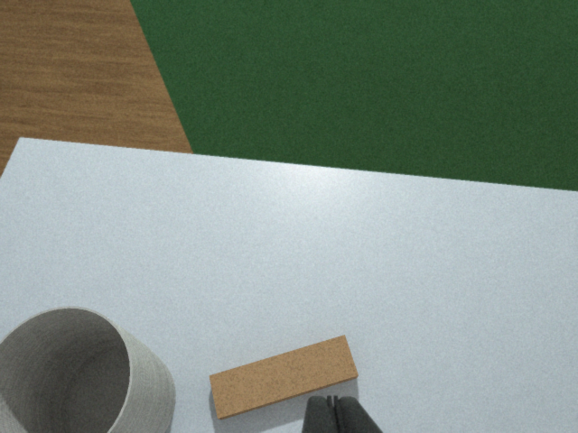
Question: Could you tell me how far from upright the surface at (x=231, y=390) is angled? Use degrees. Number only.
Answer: 90

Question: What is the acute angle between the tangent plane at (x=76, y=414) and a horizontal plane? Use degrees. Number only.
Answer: 0

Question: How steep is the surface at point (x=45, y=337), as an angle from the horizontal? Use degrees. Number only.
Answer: 89

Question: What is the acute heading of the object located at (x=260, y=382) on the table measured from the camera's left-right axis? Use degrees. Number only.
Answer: 16

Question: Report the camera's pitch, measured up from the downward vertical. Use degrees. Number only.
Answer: 26

